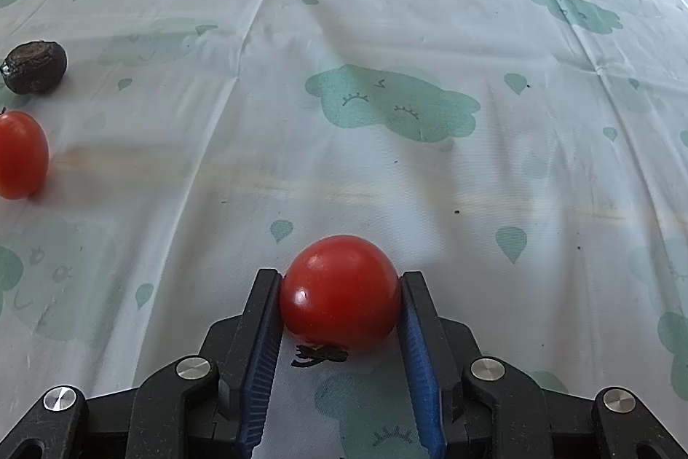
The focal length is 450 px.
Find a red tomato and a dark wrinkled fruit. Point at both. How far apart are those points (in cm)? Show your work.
Red tomato: at (341, 287), depth ≈ 10.2 cm
Dark wrinkled fruit: at (33, 67), depth ≈ 17.6 cm
Difference in the image plane ≈ 16.5 cm
Depth difference = 17.6 - 10.2 = 7.4 cm
Distance = √(difference in the image plane² + depth difference²) = √(16.5² + 7.4²) = 18.1 cm
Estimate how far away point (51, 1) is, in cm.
25.3
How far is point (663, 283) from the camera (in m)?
0.13
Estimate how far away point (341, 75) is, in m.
0.19
